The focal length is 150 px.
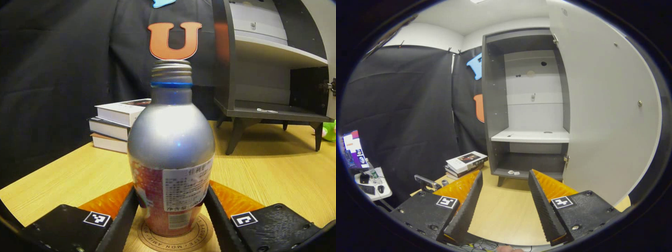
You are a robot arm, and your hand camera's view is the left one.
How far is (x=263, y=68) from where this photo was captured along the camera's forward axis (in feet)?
1.426

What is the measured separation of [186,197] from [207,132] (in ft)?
0.174

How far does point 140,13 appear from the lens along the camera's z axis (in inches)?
24.96

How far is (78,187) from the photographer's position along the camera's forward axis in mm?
207

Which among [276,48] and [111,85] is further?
[111,85]

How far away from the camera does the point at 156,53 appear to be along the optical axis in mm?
681

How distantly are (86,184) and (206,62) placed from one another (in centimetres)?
72.0

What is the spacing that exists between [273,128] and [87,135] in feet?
2.985

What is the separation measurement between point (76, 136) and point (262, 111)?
796 millimetres

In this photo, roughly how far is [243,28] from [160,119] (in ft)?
2.151

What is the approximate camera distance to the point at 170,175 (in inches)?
3.12

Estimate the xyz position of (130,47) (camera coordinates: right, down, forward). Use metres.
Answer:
(-0.217, -0.493, 0.685)

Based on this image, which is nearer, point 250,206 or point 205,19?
point 250,206

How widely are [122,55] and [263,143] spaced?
81.5cm

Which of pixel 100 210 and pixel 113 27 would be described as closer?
pixel 100 210

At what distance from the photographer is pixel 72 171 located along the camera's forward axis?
0.255 metres

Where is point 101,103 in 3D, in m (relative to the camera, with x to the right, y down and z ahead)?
(-0.361, -0.136, 0.718)

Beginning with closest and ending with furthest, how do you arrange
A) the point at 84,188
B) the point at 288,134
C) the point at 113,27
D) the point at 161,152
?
the point at 161,152 < the point at 84,188 < the point at 288,134 < the point at 113,27

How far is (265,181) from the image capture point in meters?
0.217

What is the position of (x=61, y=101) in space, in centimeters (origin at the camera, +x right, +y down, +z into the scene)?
(-51.8, -12.7, 56.0)

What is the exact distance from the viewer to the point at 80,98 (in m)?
0.629

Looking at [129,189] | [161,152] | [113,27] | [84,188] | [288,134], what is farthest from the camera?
[113,27]

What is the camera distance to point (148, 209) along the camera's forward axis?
0.101 meters
